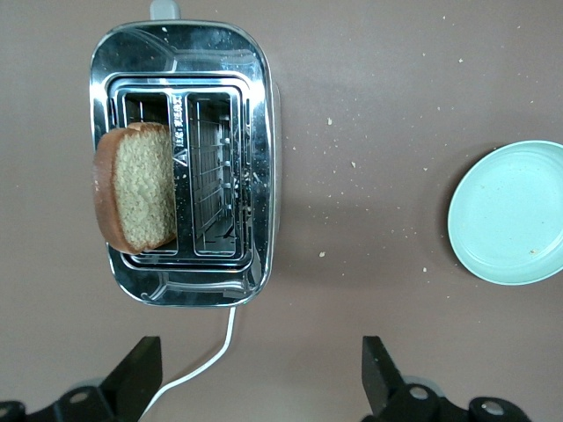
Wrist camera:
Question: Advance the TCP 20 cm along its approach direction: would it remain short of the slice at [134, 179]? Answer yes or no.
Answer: no

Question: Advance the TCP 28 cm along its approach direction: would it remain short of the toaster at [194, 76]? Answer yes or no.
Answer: no

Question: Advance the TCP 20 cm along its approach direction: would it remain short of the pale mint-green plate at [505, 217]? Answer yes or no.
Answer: yes

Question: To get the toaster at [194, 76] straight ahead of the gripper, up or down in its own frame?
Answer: up

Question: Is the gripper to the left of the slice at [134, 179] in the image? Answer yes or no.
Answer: no

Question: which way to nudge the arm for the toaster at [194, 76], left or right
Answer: left

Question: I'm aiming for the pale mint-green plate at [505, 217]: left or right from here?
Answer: right

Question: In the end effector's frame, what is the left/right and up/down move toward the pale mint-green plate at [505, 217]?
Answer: right 31.7 cm, up 3.2 cm

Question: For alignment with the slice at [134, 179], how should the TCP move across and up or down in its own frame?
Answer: left 10.6 cm, up 8.0 cm

